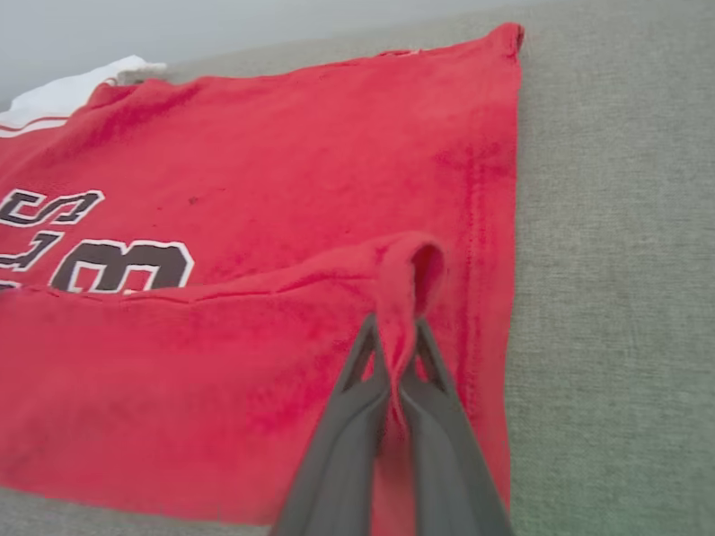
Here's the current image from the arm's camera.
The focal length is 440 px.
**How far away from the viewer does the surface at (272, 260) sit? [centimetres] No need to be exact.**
19 centimetres

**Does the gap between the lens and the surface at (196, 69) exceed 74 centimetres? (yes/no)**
No

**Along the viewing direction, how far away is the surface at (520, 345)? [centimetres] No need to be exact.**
15 centimetres

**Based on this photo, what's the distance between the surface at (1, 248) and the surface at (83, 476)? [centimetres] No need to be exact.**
15 centimetres

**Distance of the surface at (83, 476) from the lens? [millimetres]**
174 millimetres

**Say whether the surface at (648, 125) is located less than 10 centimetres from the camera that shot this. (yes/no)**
No

